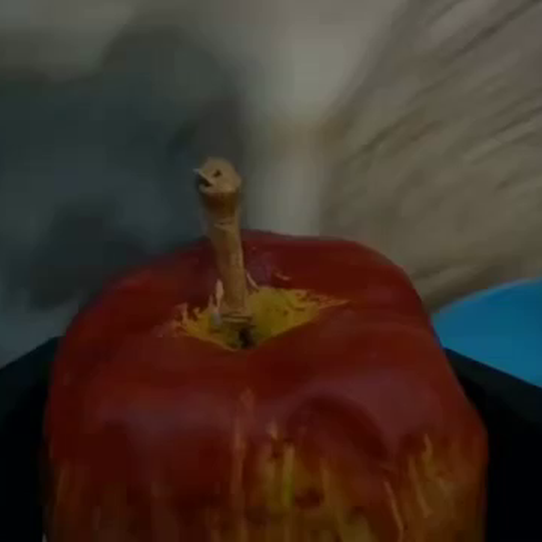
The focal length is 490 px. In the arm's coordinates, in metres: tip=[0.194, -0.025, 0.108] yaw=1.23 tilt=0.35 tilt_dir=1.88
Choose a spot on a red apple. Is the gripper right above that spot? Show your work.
Red apple: at (261, 399)
Going straight down, the gripper lands at: (246, 360)
Gap right in the picture ≈ -0.015 m (measured in the arm's xy plane; from this camera angle, the point appears right of the landing spot)
Gap up in the picture ≈ 0.010 m (measured in the arm's xy plane; from this camera angle, the point appears below the landing spot)
Picture right, in the arm's axes = (cos(yaw), sin(yaw)) = (cos(1.23), sin(1.23)) = (0.334, 0.942)
Picture up, in the arm's axes = (-sin(yaw), cos(yaw)) = (-0.942, 0.334)
Move = gap right × picture right + gap up × picture up = -0.015 × (0.334, 0.942) + 0.010 × (-0.942, 0.334) = (-0.014, -0.011) m
Target = tip + move = (0.194, -0.025) + (-0.014, -0.011) = (0.180, -0.036) m
Length of the move = √((-0.014)² + (-0.011)²) = 0.018 m
Lined up (within 0.02 m)? 0.018 < 0.02, so yes
